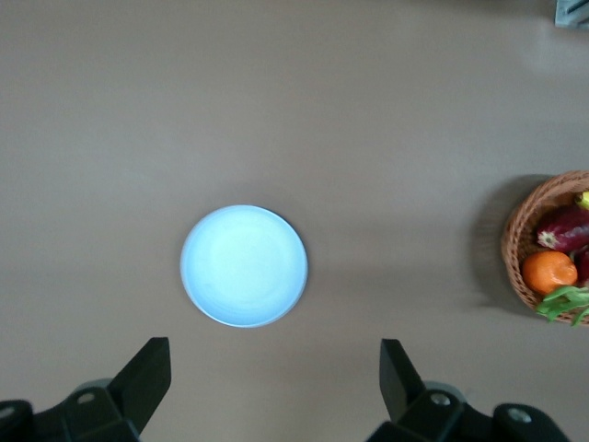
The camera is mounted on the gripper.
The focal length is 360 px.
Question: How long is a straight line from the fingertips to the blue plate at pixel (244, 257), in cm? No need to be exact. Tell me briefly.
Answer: Distance is 43 centimeters.

